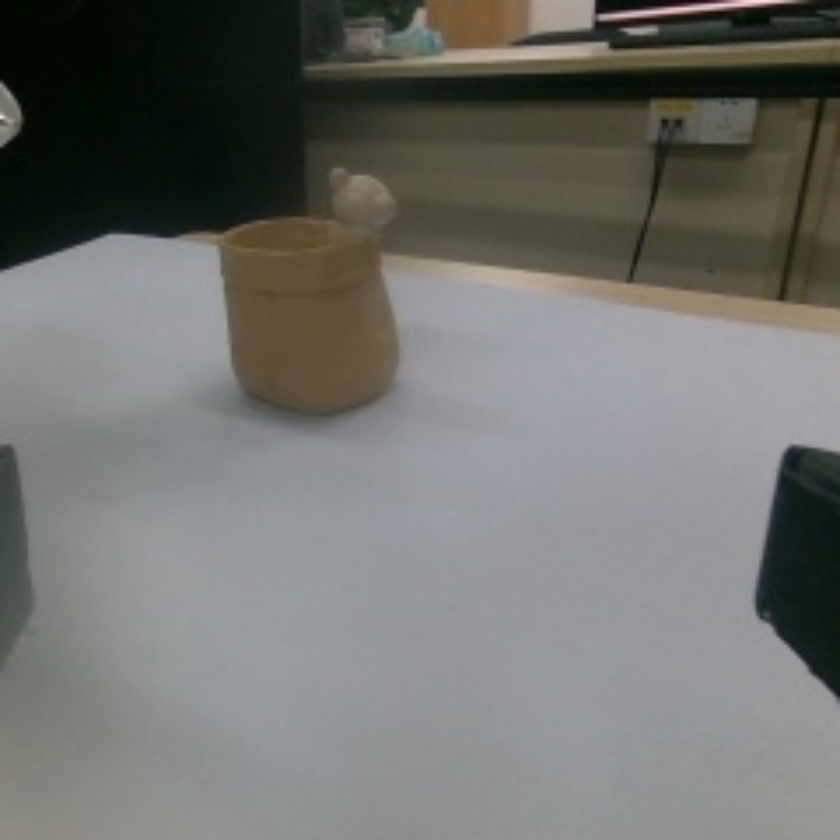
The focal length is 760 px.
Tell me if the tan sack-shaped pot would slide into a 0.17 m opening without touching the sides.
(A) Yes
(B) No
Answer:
(A)
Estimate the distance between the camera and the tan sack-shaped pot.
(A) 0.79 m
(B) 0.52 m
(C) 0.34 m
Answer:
(C)
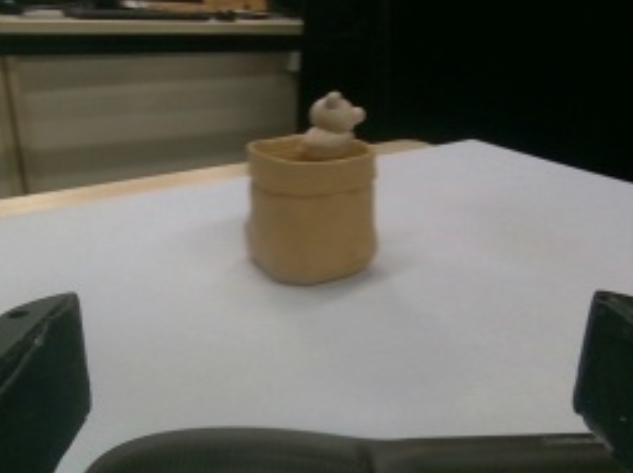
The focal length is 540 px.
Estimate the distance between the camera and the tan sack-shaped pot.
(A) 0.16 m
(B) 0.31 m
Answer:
(B)
